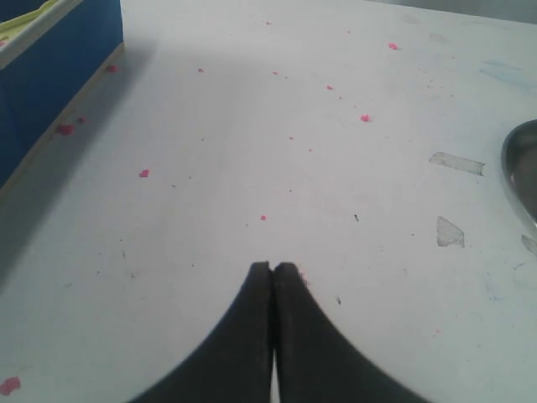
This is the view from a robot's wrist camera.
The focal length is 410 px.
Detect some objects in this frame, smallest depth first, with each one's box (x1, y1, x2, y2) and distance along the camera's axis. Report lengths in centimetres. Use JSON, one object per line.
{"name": "blue box", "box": [0, 0, 123, 187], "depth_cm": 30.2}
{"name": "dark metal bowl", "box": [501, 120, 537, 226], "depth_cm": 38.9}

